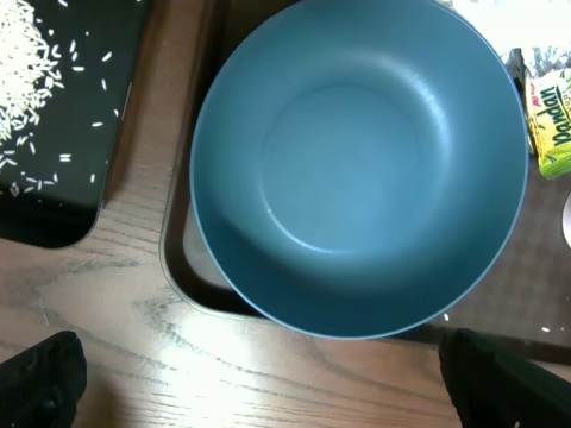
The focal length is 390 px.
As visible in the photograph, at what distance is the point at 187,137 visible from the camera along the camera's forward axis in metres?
0.252

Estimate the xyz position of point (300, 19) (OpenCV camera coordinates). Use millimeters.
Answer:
(8, -108, 215)

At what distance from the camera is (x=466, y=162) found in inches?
10.54

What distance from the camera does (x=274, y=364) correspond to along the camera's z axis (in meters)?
0.292

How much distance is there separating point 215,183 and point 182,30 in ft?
0.332

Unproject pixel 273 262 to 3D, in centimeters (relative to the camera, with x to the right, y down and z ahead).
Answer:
(-0.9, 3.3, 26.5)

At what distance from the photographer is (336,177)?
10.60 inches

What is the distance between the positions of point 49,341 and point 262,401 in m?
0.245

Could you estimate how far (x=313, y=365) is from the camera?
0.977 ft

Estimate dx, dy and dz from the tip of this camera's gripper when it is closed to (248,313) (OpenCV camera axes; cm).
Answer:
(-2.0, 3.7, 17.9)

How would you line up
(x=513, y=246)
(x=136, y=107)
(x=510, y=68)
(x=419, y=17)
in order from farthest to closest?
1. (x=513, y=246)
2. (x=510, y=68)
3. (x=136, y=107)
4. (x=419, y=17)

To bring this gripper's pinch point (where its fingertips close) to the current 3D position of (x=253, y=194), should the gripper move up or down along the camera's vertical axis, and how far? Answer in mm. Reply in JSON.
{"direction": "up", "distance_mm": 47}

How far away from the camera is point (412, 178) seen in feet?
0.916

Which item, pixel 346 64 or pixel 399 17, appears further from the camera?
pixel 346 64

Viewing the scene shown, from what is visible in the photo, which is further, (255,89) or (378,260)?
(378,260)

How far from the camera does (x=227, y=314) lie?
26.6 centimetres

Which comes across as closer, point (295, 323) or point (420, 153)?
point (295, 323)

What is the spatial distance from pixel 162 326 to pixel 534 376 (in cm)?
24.7

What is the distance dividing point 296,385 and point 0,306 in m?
0.220

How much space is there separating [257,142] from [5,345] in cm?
22.4

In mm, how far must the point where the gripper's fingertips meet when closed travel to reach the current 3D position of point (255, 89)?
176

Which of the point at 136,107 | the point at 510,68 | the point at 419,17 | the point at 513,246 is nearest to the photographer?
the point at 419,17

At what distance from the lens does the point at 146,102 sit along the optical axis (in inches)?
9.61

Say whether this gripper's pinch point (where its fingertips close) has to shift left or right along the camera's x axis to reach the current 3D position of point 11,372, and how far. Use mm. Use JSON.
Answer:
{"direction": "left", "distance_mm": 46}

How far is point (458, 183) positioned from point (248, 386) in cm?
21.3

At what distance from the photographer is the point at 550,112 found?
278 mm

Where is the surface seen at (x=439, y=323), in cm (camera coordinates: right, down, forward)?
(11.9, 8.6, 30.8)
